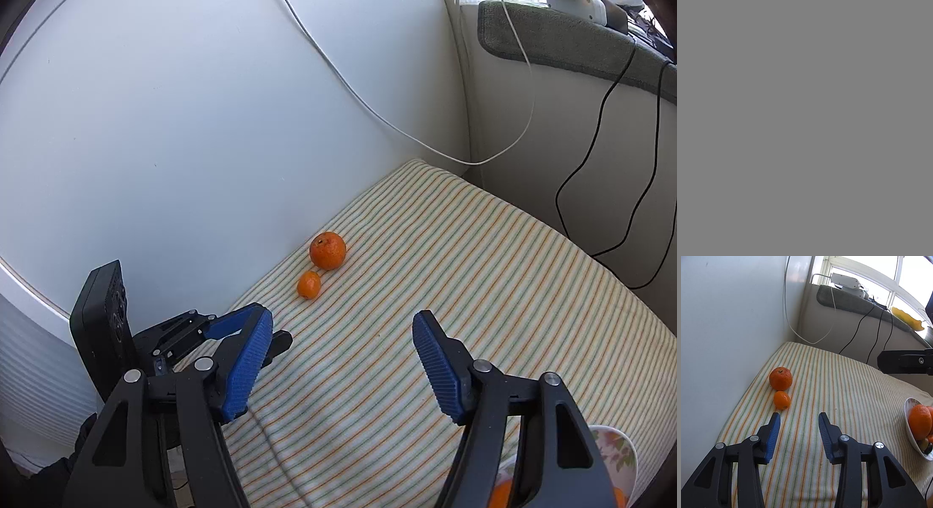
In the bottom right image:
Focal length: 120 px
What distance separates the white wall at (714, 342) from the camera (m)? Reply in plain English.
The distance from the camera to the white wall at (714, 342) is 0.083 m.
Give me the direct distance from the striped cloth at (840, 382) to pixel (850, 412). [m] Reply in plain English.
The actual distance between the striped cloth at (840, 382) and pixel (850, 412) is close to 0.074 m.
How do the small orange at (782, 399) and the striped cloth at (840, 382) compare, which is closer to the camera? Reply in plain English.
The nearer to the camera, of the small orange at (782, 399) and the striped cloth at (840, 382), is the small orange.
